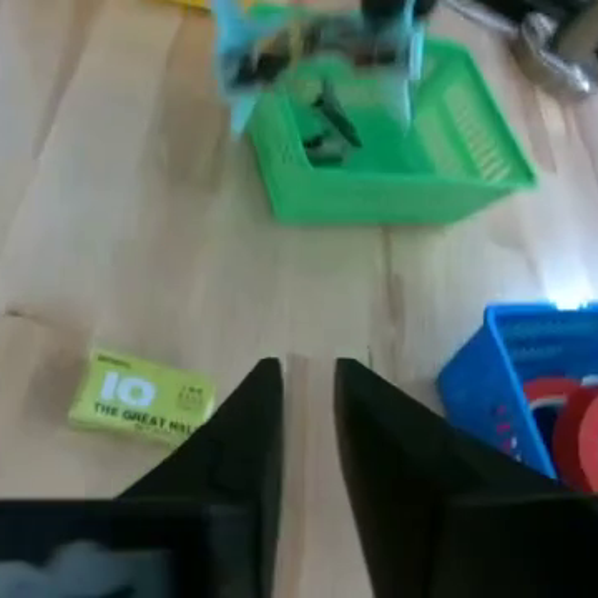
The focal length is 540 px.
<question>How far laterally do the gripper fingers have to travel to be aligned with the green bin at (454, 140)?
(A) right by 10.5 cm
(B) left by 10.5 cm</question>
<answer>A</answer>
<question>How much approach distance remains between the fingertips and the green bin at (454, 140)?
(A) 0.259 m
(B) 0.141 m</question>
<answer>A</answer>
